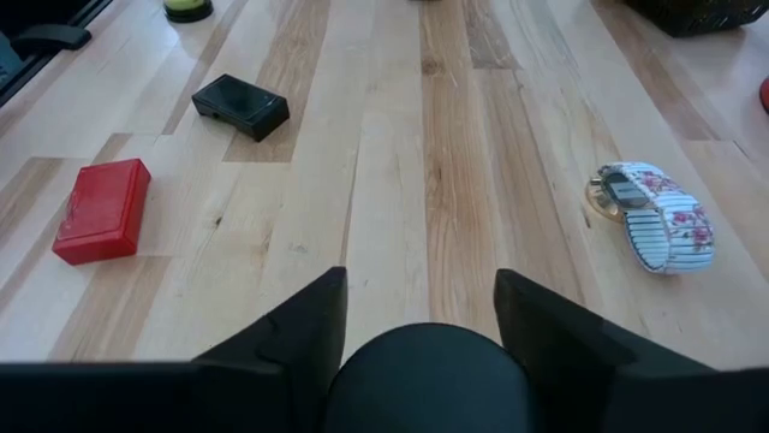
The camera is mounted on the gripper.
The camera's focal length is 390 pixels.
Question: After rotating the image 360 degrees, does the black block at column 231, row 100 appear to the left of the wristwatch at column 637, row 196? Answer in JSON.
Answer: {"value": "yes"}

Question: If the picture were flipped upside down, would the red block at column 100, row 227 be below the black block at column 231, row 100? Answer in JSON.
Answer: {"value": "no"}

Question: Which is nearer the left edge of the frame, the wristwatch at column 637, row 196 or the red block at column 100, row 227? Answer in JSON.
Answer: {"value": "the red block"}

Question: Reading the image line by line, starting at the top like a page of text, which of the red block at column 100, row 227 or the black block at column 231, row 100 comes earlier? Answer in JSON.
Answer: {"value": "the black block"}

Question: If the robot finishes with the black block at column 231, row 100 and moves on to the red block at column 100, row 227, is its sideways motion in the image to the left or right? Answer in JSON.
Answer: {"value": "left"}

